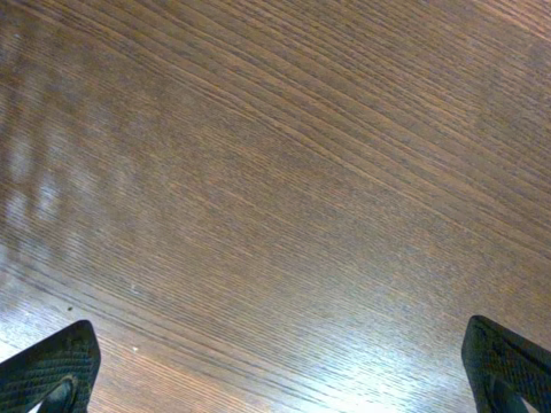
Operator: Distance of the spot at (444, 282) from the lens? Reply in plain English.
Robot: The camera is 8.9 in from the spot at (444, 282).
Operator: Distance of the spot at (378, 106) from the lens? Reply in plain English.
Robot: The camera is 8.1 in from the spot at (378, 106).
Operator: Distance of the spot at (493, 347) from the lens? Reply in plain English.
Robot: The camera is 3.2 in from the spot at (493, 347).
Operator: Distance of the spot at (61, 162) from the lens? Reply in plain English.
Robot: The camera is 9.1 in from the spot at (61, 162).
Operator: Distance of the spot at (80, 28) from the lens? Reply in plain English.
Robot: The camera is 8.3 in from the spot at (80, 28).
Operator: Distance of the spot at (464, 251) from the lens? Reply in plain English.
Robot: The camera is 8.7 in from the spot at (464, 251).
Operator: For this image, determine the depth of the spot at (459, 238). Reply in plain English.
Robot: The depth is 8.6 in.
Operator: How far apart, point to point, are the spot at (378, 106) and the spot at (464, 251)? Reply in plain English.
Robot: Looks like 4.0 in.
